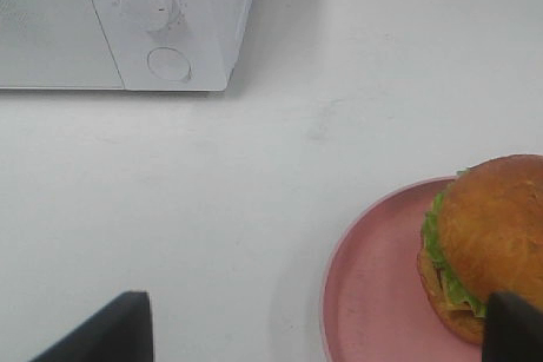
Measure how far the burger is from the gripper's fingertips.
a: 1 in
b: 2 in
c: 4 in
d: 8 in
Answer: d
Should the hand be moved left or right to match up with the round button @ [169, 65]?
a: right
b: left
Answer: b
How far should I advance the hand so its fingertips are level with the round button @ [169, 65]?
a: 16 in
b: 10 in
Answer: a
